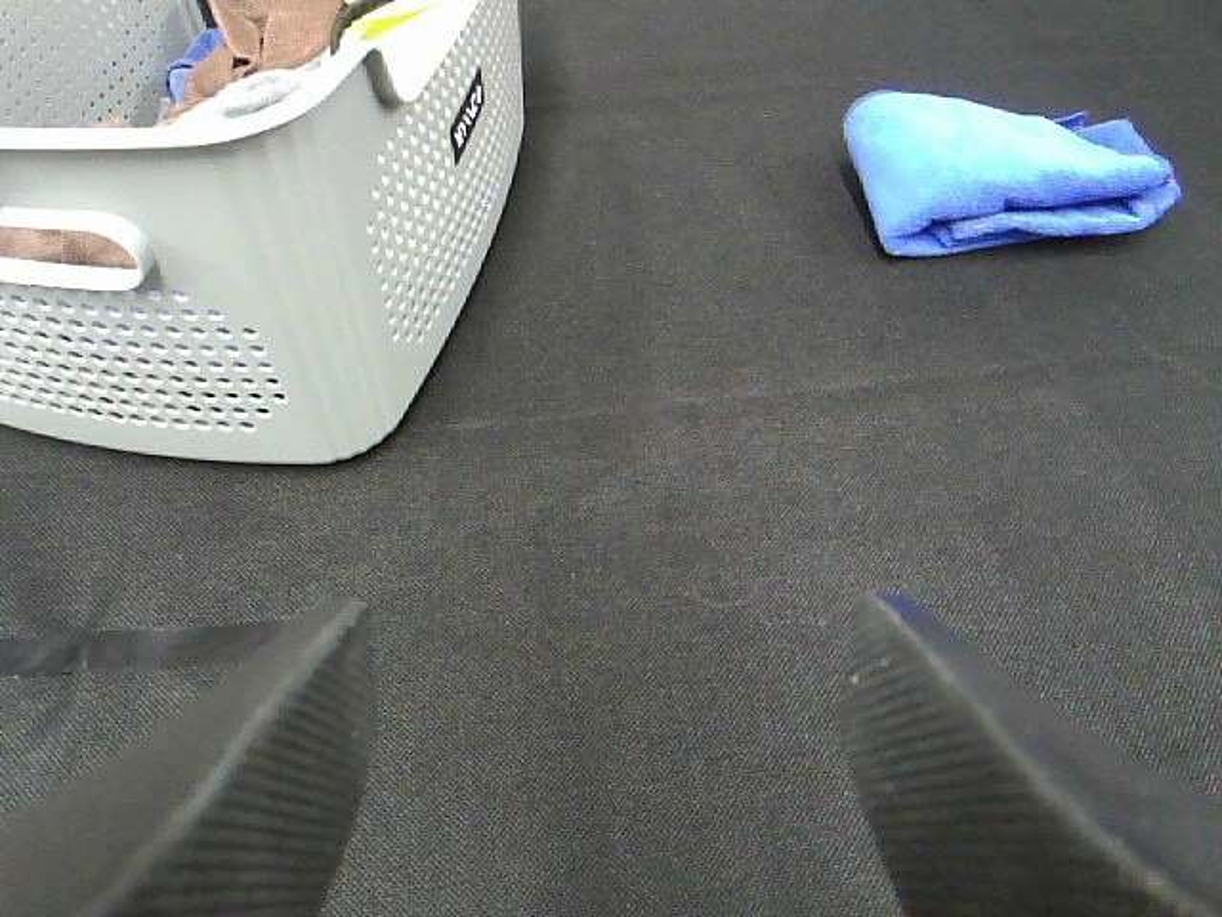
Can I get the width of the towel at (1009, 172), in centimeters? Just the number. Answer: 7
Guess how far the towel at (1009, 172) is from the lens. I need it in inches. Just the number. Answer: 20
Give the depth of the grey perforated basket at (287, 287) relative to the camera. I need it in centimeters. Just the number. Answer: 36
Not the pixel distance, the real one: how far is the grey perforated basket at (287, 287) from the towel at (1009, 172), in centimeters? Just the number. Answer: 38
